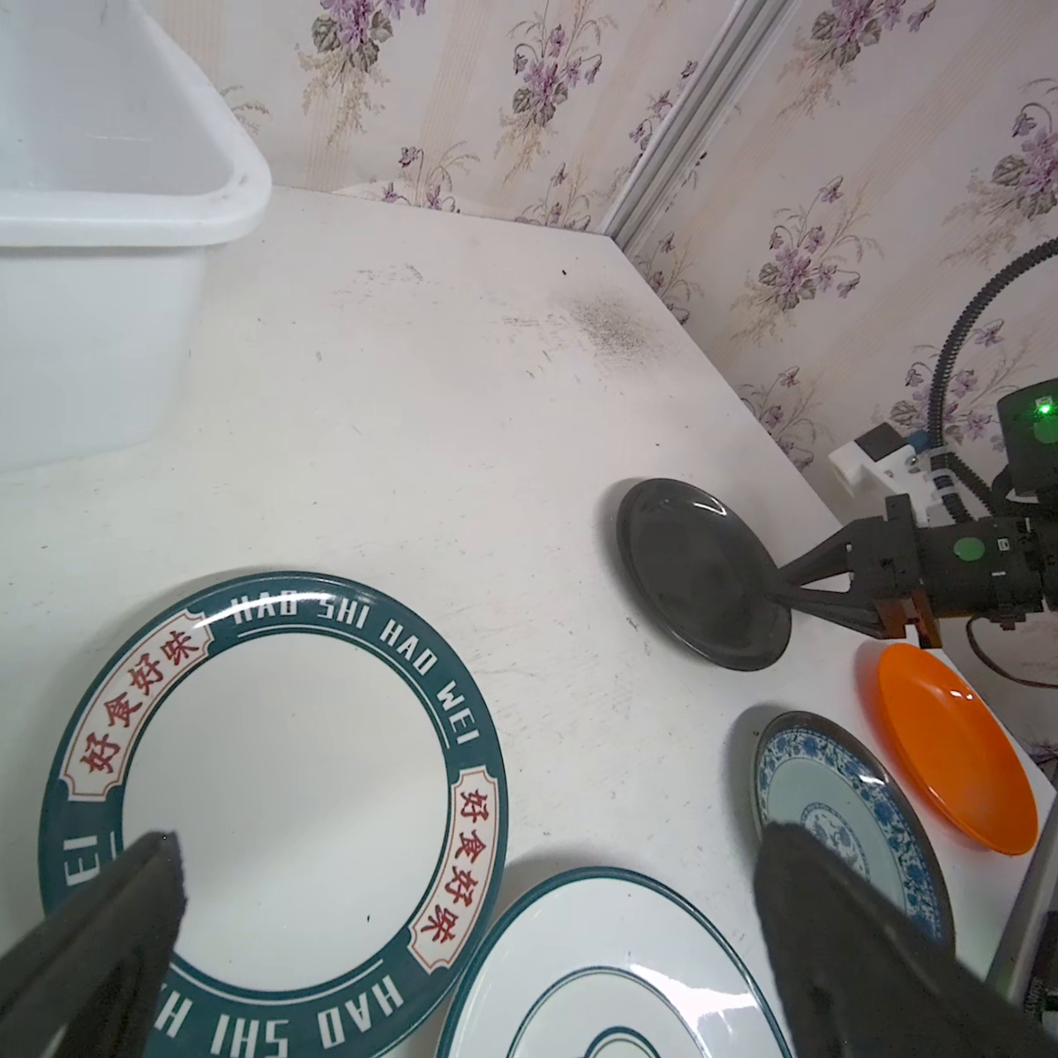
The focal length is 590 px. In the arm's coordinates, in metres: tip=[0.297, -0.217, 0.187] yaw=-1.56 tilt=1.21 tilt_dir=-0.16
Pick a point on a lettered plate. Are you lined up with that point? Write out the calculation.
Lettered plate: at (284, 725)
Spot straight below the gripper: (284, 972)
Gap right in the picture ~ -0.017 m
Gap up in the picture ~ 0.082 m
Picture right, in the arm's axes = (cos(yaw), sin(yaw)) = (cos(-1.56), sin(-1.56)) = (0.011, -1.000)
Picture up, in the arm's axes = (-sin(yaw), cos(yaw)) = (1.000, 0.011)
Move = gap right * picture right + gap up * picture up = -0.017 * (0.011, -1.000) + 0.082 * (1.000, 0.011) = (0.082, 0.018) m
New position = tip + move = (0.297, -0.217) + (0.082, 0.018) = (0.379, -0.199) m
Distance to move = sqrt(0.082**2 + 0.018**2) = 0.084 m
Lined up (within 0.02 m)? 0.084 >= 0.02, so no
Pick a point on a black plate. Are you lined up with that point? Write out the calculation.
Black plate: at (701, 567)
Spot straight below the gripper: (284, 972)
Gap right in the picture ~ 0.270 m
Gap up in the picture ~ 0.251 m
Picture right, in the arm's axes = (cos(yaw), sin(yaw)) = (cos(-1.56), sin(-1.56)) = (0.011, -1.000)
Picture up, in the arm's axes = (-sin(yaw), cos(yaw)) = (1.000, 0.011)
Move = gap right * picture right + gap up * picture up = 0.270 * (0.011, -1.000) + 0.251 * (1.000, 0.011) = (0.254, -0.267) m
New position = tip + move = (0.297, -0.217) + (0.254, -0.267) = (0.551, -0.484) m
Distance to move = sqrt(0.254**2 + (-0.267)**2) = 0.369 m
Lined up (within 0.02 m)? 0.369 >= 0.02, so no
